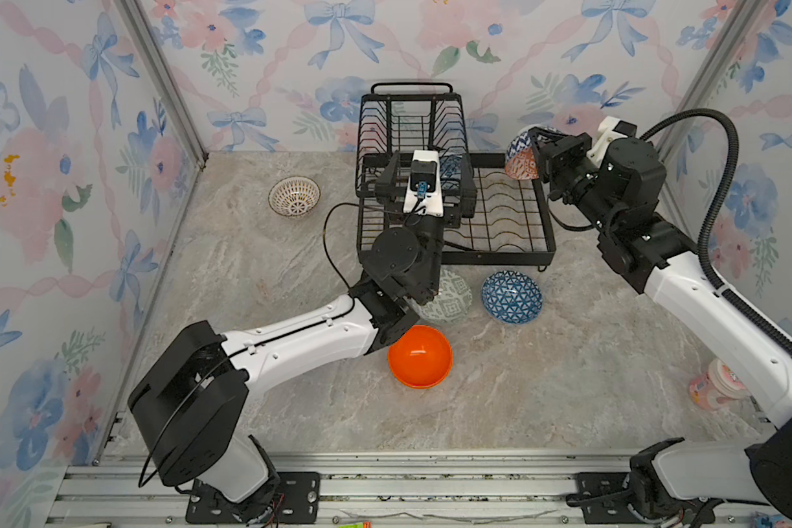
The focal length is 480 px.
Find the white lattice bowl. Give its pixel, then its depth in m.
(289, 195), 1.110 m
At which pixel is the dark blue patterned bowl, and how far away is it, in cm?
(509, 297), 96.7 cm
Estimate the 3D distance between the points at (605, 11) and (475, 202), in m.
0.58
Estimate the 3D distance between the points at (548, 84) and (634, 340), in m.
0.57
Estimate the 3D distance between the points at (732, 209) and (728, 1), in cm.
41.3
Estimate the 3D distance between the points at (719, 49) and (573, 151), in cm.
59.3
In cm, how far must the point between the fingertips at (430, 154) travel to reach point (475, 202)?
10.1
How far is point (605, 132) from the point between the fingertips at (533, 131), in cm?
10.6
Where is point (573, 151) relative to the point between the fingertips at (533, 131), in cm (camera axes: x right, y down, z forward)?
2.9, 4.2, -9.3
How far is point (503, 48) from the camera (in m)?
1.03
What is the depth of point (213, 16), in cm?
97.0
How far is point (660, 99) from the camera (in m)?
1.12
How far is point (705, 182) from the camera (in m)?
1.09
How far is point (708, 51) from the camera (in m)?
1.02
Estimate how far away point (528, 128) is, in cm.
120.1
